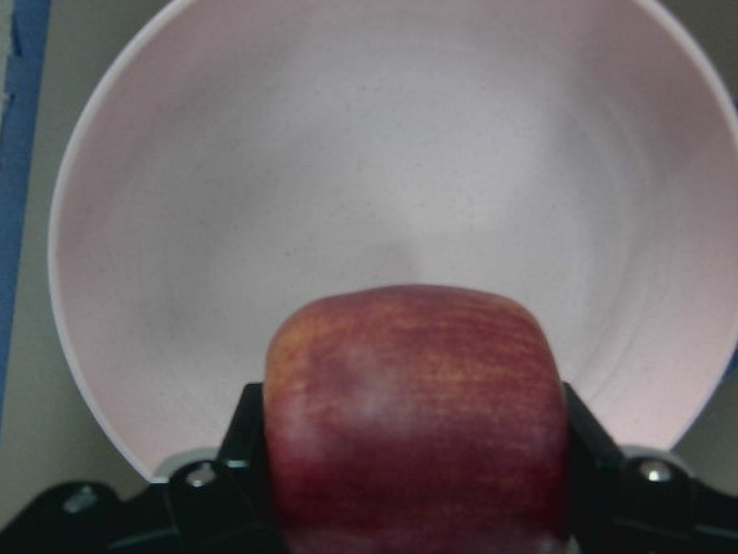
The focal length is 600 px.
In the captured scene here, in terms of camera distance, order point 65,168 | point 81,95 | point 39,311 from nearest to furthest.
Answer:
1. point 65,168
2. point 81,95
3. point 39,311

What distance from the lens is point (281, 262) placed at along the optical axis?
18.8cm

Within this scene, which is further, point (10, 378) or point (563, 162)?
point (10, 378)

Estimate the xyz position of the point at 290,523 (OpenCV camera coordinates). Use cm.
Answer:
(-1.5, 4.8, 11.7)

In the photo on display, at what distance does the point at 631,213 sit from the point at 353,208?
8.3 centimetres

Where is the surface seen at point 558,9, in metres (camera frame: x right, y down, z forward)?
(0.046, -0.065, 0.146)

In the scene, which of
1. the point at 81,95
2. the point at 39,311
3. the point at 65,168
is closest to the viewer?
the point at 65,168

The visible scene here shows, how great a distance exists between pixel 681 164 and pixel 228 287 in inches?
5.37

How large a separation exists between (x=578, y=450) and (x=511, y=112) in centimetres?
9.4

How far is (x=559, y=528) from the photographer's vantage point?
0.120 m

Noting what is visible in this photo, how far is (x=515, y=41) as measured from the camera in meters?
0.157

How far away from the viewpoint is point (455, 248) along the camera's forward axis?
0.189 metres

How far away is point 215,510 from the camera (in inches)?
3.74

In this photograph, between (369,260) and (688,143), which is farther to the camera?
(369,260)

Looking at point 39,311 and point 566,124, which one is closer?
point 566,124

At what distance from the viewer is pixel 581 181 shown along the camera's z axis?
0.583 feet

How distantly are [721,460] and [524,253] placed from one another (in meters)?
0.121

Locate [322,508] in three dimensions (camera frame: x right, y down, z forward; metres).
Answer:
(-0.009, 0.044, 0.115)

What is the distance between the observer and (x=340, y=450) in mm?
115

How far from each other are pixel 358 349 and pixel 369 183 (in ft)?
0.232

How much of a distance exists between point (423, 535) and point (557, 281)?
0.105 m

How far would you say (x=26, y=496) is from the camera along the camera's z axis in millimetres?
231

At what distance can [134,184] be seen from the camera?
0.167 m
